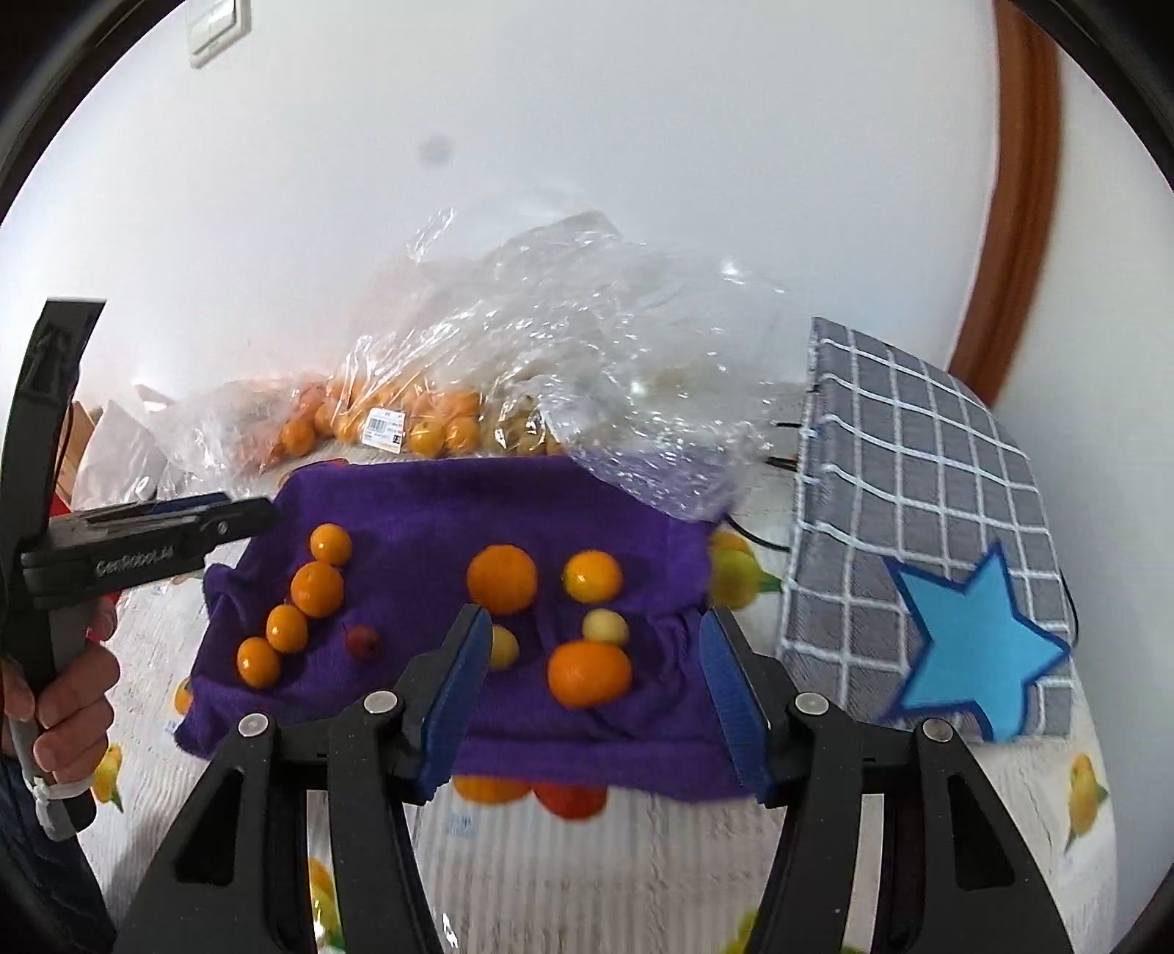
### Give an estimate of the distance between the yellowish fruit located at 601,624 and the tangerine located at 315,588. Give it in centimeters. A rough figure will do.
19 cm.

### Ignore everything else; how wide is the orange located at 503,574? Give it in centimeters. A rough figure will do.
4 cm.

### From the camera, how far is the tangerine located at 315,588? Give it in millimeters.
256 mm.

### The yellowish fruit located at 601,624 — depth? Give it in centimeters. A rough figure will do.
24 cm.

